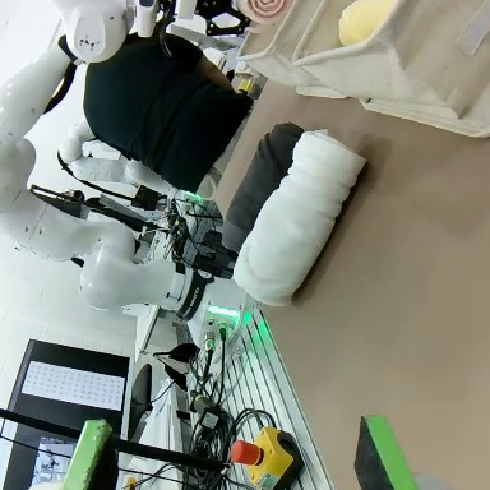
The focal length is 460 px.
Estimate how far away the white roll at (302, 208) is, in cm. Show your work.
True span: about 20.7 cm
Edge pixels: (255, 297), (339, 141)
Span in pixels = sqrt((339 - 255)^2 + (297 - 141)^2) = 177 px
Depth = focal length * true span / span in pixels = 460 * 20.7 / 177 = 53.8 cm
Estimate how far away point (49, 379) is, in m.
1.336
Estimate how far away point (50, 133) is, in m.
4.173
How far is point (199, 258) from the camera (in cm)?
237.1
